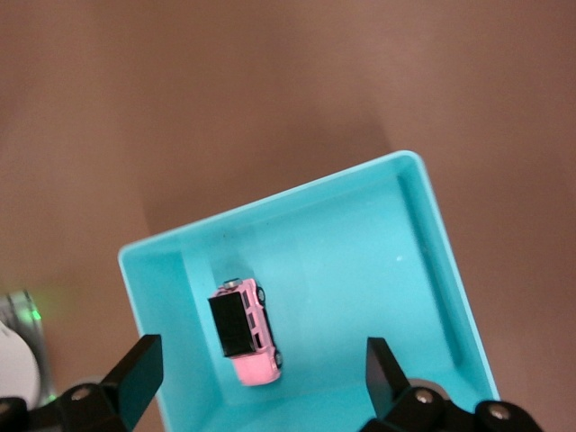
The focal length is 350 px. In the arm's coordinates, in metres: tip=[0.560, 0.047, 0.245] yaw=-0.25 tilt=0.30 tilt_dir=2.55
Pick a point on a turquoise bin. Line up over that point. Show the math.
Turquoise bin: pixel (346, 251)
Spot straight below the gripper: (338, 264)
Error right in the picture ≈ 0.010 m
Error up in the picture ≈ 0.015 m
Picture right, in the arm's axes = (cos(yaw), sin(yaw)) = (cos(-0.25), sin(-0.25)) = (0.969, -0.247)
Picture up, in the arm's axes = (-sin(yaw), cos(yaw)) = (0.247, 0.969)
Move = error right · picture right + error up · picture up = 0.010 · (0.969, -0.247) + 0.015 · (0.247, 0.969) = (0.013, 0.012) m
Target = tip + move = (0.560, 0.047) + (0.013, 0.012) = (0.573, 0.059) m
Length of the move = √(0.013² + 0.012²) = 0.018 m
Lined up already (within 0.02 m)? 0.018 < 0.02, so yes
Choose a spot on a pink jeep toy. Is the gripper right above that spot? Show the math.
Pink jeep toy: pixel (237, 303)
Spot straight below the gripper: (338, 264)
Error right in the picture ≈ -0.106 m
Error up in the picture ≈ -0.039 m
Picture right, in the arm's axes = (cos(yaw), sin(yaw)) = (cos(-0.25), sin(-0.25)) = (0.969, -0.247)
Picture up, in the arm's axes = (-sin(yaw), cos(yaw)) = (0.247, 0.969)
Move = error right · picture right + error up · picture up = -0.106 · (0.969, -0.247) + (-0.039) · (0.247, 0.969) = (-0.112, -0.012) m
Target = tip + move = (0.560, 0.047) + (-0.112, -0.012) = (0.448, 0.035) m
Length of the move = √((-0.112)² + (-0.012)²) = 0.113 m
Lined up (within 0.02 m)? 0.113 ≥ 0.02, so no
